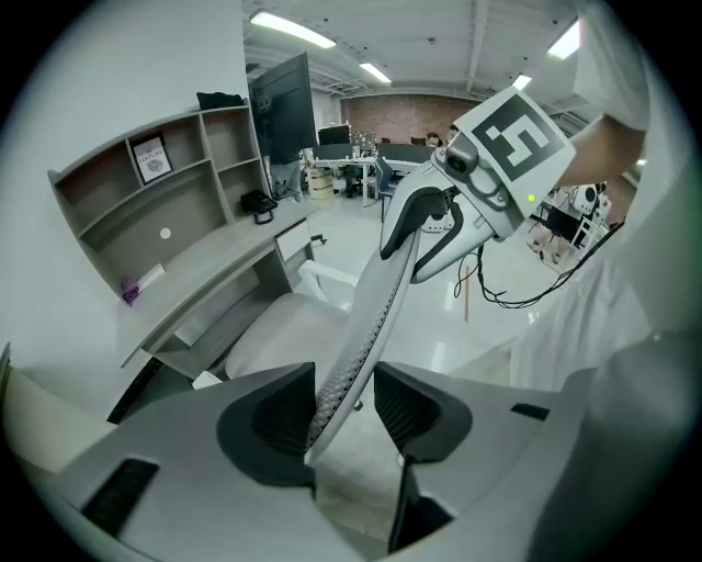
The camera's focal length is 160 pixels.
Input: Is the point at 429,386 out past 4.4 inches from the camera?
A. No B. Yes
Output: A.
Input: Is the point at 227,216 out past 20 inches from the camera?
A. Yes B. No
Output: A.
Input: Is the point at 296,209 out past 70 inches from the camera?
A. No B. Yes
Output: A.
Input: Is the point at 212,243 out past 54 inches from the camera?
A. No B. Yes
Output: A.
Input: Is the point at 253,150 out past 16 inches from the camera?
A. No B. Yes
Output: B.
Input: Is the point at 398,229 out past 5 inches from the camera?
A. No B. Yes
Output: B.
